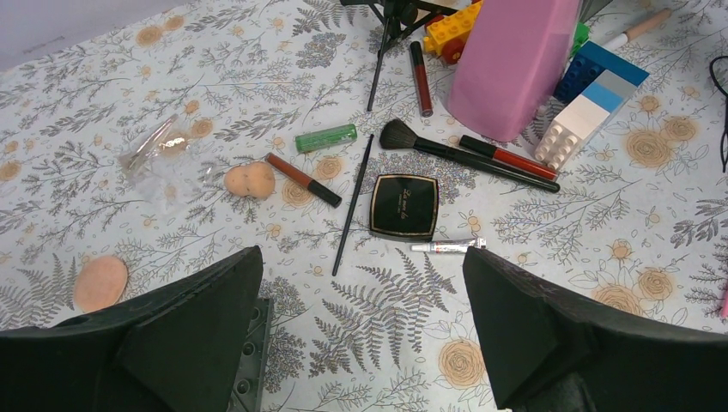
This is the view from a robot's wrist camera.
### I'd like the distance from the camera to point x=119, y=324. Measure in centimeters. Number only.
7.1

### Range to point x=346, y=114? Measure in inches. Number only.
17.2

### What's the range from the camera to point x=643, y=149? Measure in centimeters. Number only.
37.6

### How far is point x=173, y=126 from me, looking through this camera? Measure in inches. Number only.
18.2

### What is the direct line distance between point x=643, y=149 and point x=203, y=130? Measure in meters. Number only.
0.493

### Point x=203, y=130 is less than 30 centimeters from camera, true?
no

